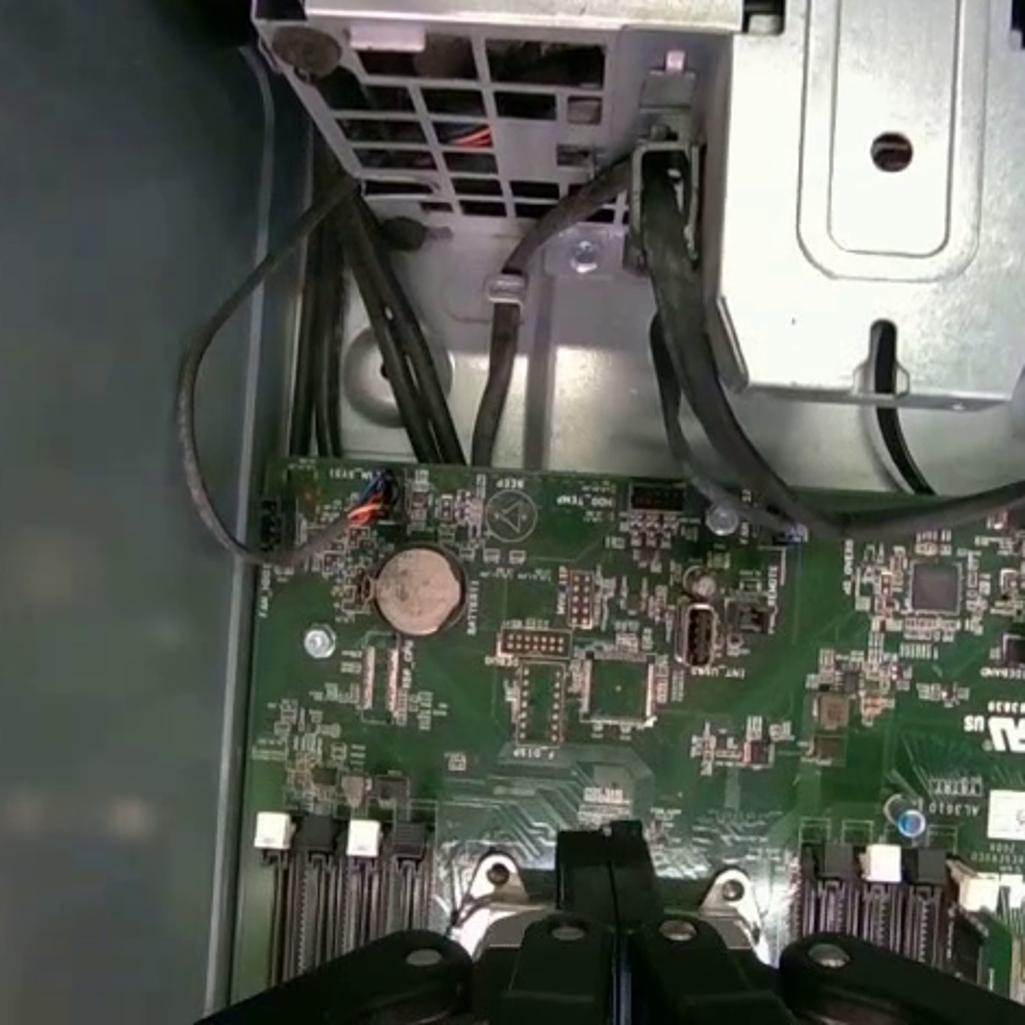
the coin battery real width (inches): 0.9
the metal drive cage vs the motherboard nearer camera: metal drive cage
